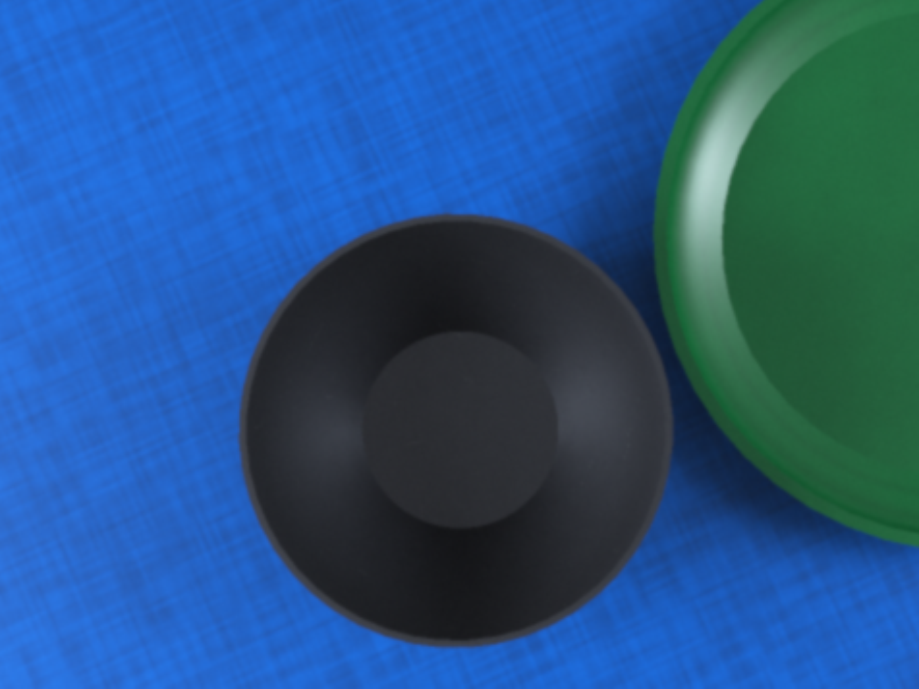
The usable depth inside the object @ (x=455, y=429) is 3.4 cm.
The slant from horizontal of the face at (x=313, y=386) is 53°.
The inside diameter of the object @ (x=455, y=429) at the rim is 8.8 cm.
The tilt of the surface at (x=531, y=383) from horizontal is 1°.
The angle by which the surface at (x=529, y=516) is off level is 47°.
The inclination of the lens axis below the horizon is 86°.
